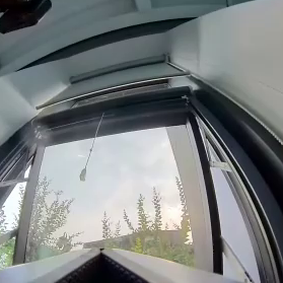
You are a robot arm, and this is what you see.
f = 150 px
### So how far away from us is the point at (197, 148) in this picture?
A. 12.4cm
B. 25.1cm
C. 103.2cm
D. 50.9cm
D.

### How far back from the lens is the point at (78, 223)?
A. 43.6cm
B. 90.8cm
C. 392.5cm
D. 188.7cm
A.

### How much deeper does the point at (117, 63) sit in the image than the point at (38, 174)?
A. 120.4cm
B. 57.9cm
B.

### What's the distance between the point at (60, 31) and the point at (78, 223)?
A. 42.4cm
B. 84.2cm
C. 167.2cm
C.

